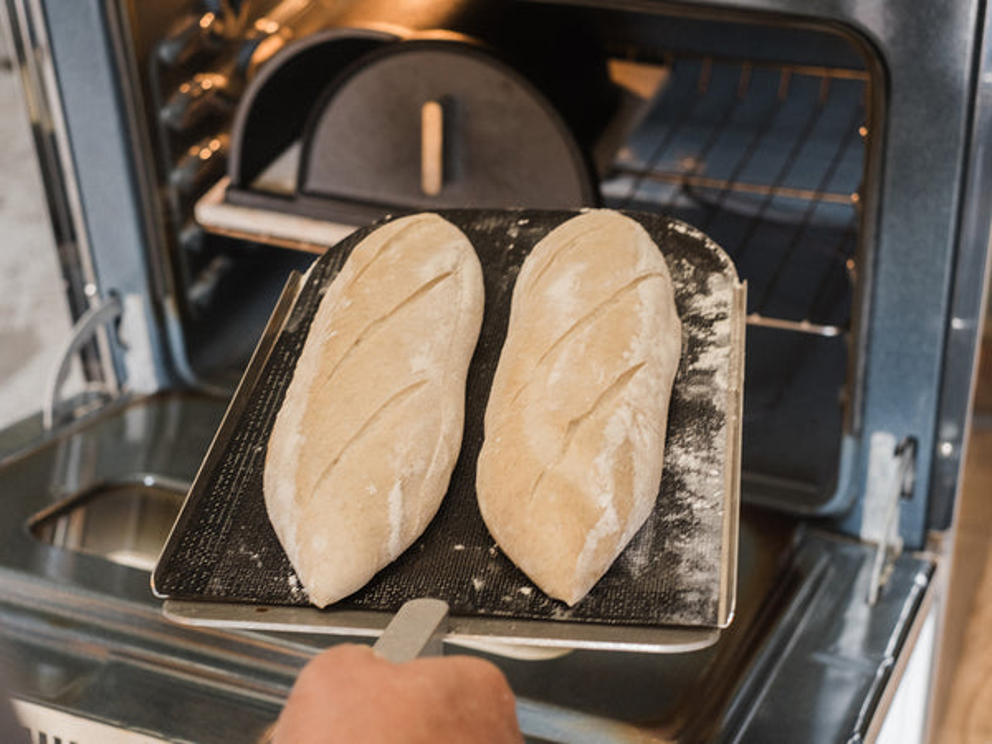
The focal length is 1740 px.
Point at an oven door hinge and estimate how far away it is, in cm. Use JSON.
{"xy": [887, 503], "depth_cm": 112.9}
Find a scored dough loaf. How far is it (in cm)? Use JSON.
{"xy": [376, 404], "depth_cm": 88.9}
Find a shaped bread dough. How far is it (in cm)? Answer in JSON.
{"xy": [579, 402], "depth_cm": 87.9}
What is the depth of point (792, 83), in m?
1.473
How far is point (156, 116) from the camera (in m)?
1.229
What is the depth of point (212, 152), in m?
1.291
